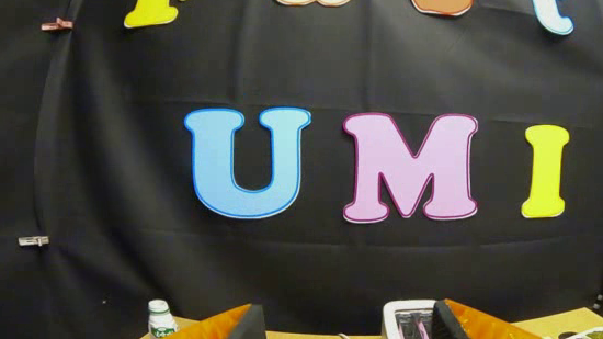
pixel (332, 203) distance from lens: 85.6 cm
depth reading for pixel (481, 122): 81.1 cm
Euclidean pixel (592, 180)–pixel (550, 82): 35.9 cm
